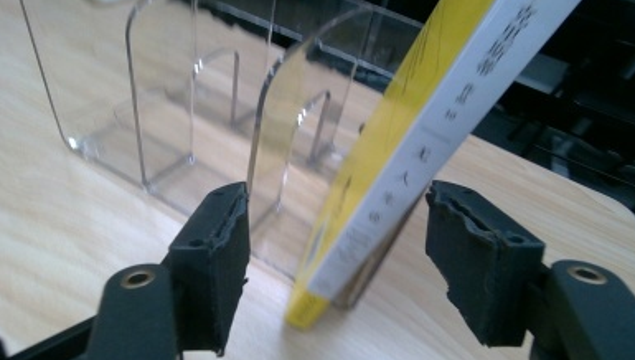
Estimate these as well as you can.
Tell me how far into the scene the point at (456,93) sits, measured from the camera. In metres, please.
That's 0.097 metres.
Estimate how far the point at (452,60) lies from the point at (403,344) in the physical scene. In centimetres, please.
Roughly 17.0 centimetres.
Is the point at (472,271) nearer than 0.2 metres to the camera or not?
Yes
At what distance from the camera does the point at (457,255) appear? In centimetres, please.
Estimated at 8.5 centimetres.
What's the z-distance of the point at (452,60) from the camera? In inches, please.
I'd say 3.8 inches.
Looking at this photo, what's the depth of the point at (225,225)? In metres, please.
Depth: 0.078 metres.
